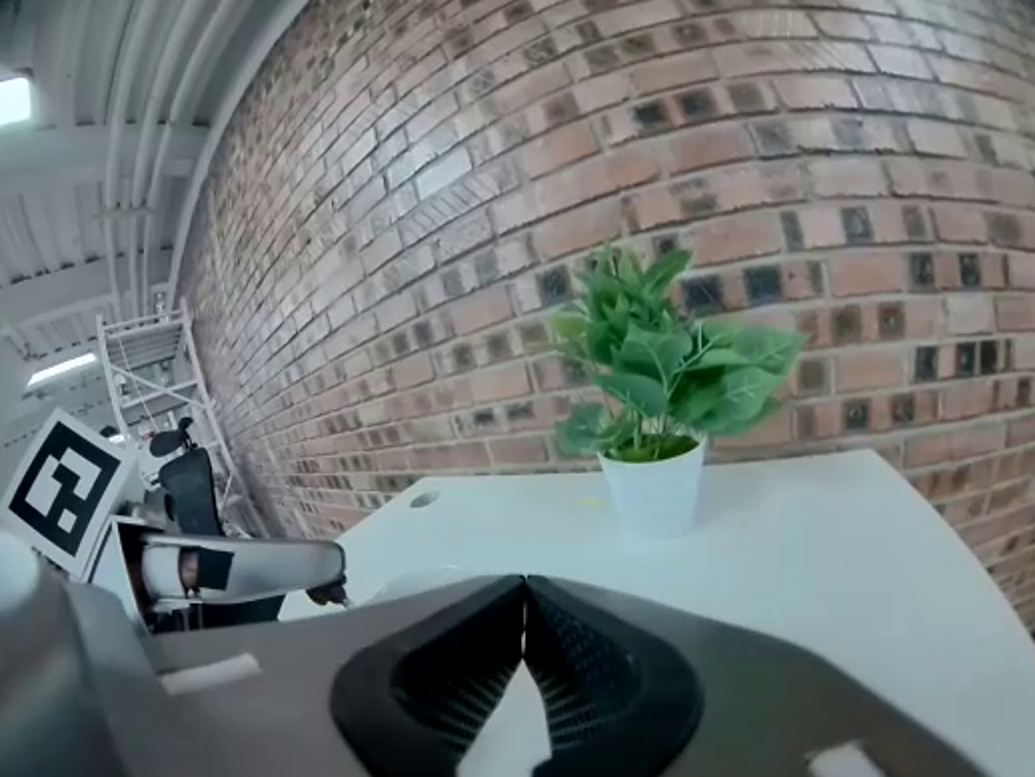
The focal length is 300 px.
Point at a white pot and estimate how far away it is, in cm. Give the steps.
Position in the image: (656, 498)
Edges: (614, 500), (697, 487)
Size in the image = √((697 − 614)² + (500 − 487)²) = 84 px
True size ≈ 7.9 cm
Depth = focal length × true size / size in the image = 300 × 7.9 / 84 = 28.2 cm
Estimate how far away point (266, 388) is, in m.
0.902
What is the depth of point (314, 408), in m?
0.774
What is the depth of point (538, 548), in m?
0.336
